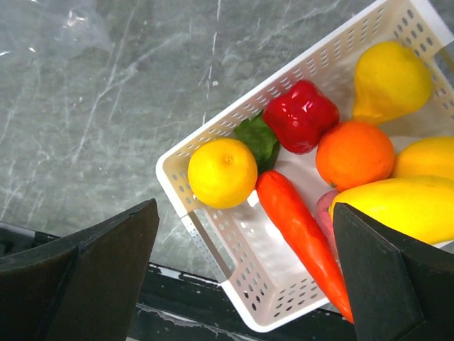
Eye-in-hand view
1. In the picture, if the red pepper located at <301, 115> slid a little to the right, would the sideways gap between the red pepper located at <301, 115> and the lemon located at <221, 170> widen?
yes
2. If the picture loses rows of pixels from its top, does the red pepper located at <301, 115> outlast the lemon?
no
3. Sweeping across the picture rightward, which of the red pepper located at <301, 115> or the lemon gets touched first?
the lemon
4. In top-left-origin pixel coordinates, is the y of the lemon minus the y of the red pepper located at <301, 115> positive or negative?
positive
